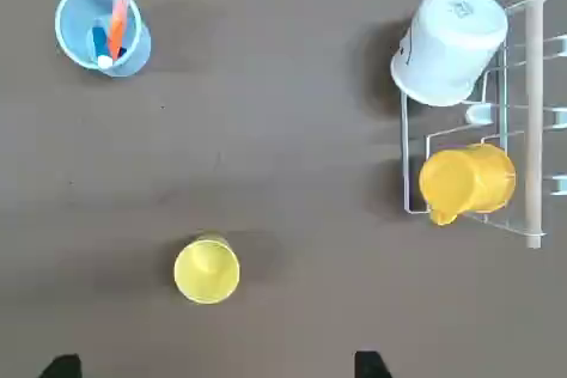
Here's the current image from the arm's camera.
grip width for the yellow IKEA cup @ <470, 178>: 6 centimeters
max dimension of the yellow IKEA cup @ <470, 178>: 10 centimeters
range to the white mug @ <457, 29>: 44 centimeters
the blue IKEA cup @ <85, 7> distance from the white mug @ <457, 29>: 39 centimeters
